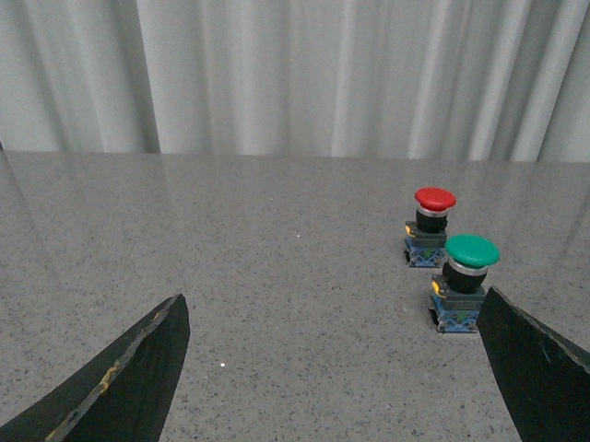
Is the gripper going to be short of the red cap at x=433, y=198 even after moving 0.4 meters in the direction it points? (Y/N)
N
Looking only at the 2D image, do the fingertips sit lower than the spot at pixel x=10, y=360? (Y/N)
N
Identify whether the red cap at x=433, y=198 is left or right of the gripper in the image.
right
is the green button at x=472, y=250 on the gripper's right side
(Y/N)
Y
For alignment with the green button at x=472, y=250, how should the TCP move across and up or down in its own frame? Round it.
right: 12 centimeters, down: 8 centimeters
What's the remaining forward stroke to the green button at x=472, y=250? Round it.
14 centimeters
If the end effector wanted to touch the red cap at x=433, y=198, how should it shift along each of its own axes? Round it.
right: 12 centimeters, down: 8 centimeters, forward: 23 centimeters
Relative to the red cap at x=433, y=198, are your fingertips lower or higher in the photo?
lower
